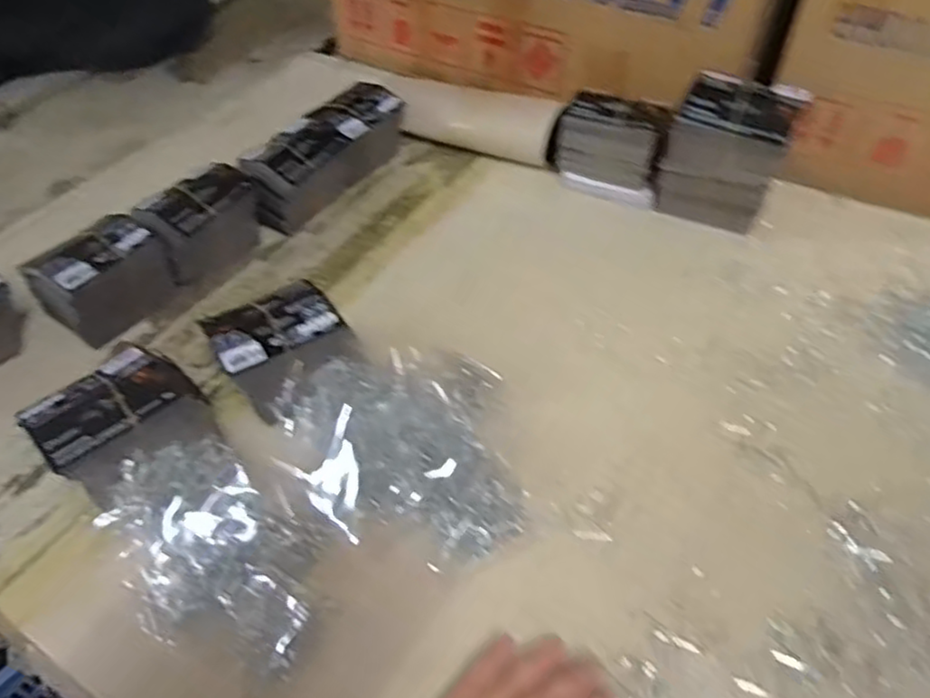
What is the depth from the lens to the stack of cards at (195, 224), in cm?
70.7
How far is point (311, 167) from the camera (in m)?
0.75
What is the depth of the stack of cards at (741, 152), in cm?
69.4
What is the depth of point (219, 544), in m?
0.46
